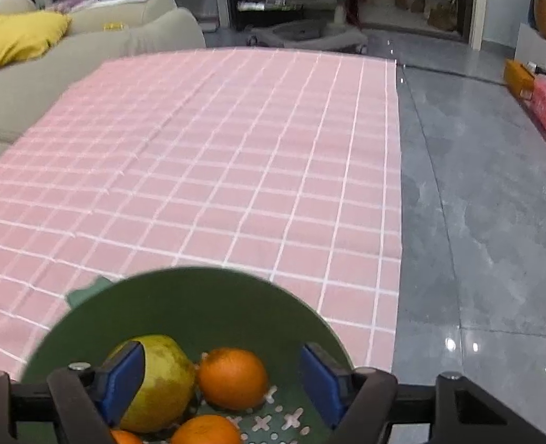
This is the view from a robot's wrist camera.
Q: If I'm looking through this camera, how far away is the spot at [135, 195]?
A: 44.7 cm, roughly.
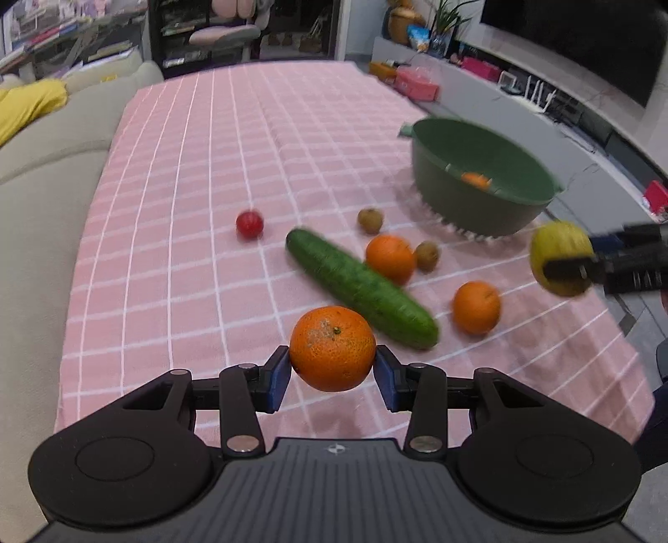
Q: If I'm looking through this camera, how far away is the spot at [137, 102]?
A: 58.6 cm, roughly.
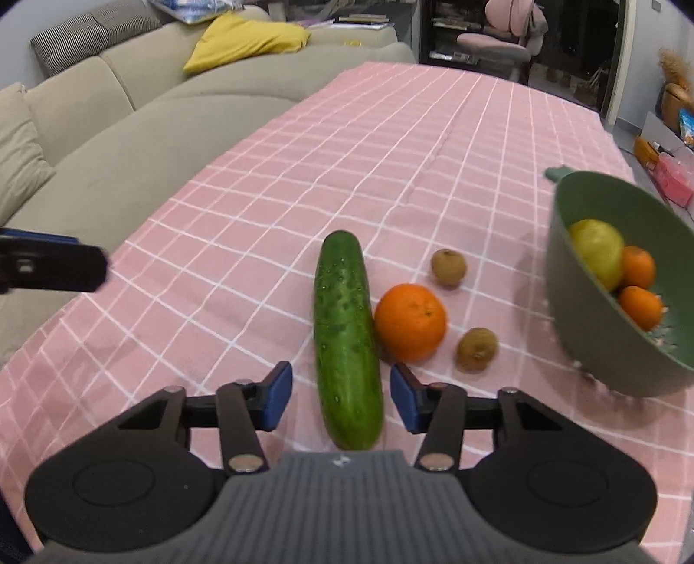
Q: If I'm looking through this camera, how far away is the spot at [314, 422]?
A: 18.4 cm, roughly.
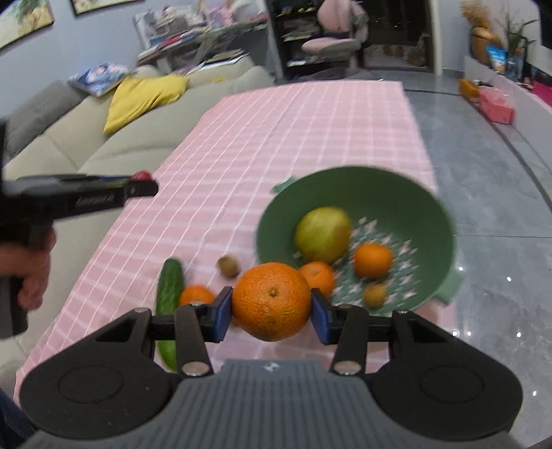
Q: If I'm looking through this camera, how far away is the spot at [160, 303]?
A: 28.2 cm, roughly.
